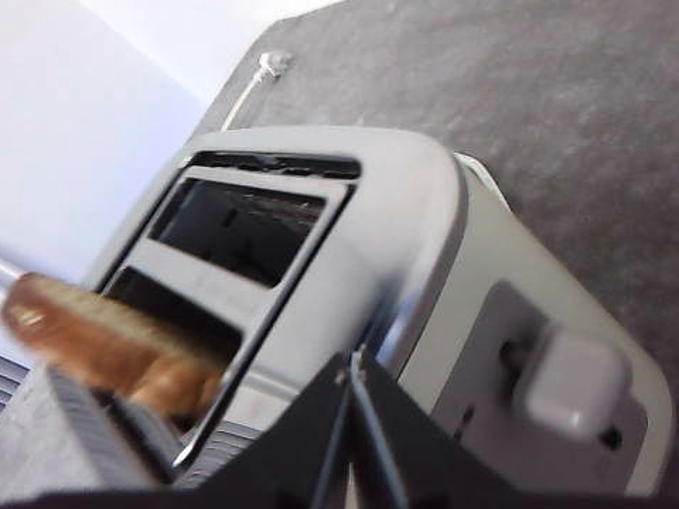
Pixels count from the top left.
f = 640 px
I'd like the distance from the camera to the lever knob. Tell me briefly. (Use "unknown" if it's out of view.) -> Its depth is about 172 mm.
